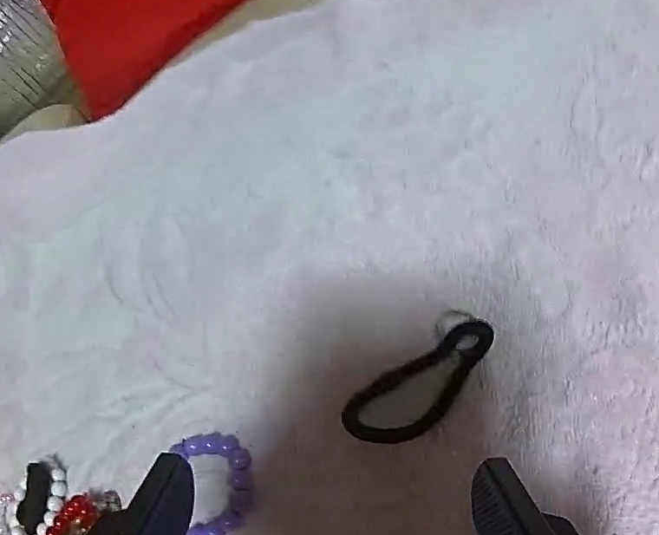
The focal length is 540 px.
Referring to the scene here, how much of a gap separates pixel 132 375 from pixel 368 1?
0.996 ft

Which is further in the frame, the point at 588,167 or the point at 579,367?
the point at 588,167

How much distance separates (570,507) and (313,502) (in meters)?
0.10

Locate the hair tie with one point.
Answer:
(420, 384)

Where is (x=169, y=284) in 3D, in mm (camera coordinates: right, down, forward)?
(-95, 9, 309)

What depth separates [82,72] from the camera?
0.69 meters

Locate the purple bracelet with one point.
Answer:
(225, 492)

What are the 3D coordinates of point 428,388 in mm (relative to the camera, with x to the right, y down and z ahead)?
(38, 45, 197)

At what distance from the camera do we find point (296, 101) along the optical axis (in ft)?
1.12

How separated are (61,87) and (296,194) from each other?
0.88 meters

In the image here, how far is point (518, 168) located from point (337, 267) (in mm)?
94

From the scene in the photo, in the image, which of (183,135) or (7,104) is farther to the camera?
(7,104)

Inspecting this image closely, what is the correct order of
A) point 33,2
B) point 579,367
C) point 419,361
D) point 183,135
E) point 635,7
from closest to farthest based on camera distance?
point 579,367 → point 419,361 → point 635,7 → point 183,135 → point 33,2

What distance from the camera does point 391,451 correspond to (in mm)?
189

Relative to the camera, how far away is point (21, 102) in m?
0.92

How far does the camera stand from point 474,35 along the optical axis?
28.6cm

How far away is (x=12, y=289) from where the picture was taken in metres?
0.47

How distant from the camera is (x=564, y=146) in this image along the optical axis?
0.22 m

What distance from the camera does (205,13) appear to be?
63.2 centimetres
